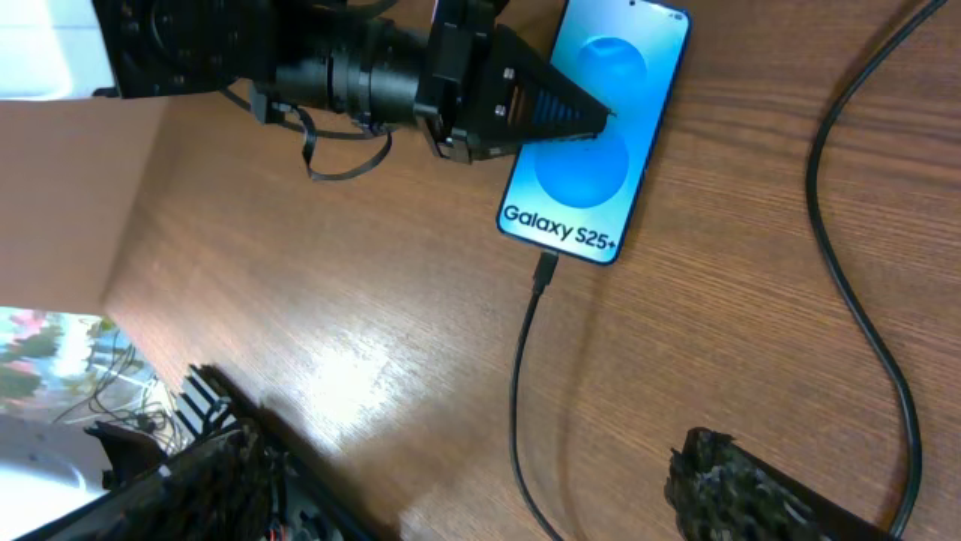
The lateral offset of the phone at column 575, row 182 from the gripper fingertips is six centimetres right.
The z-distance from the camera to the phone at column 575, row 182 is thirty centimetres.
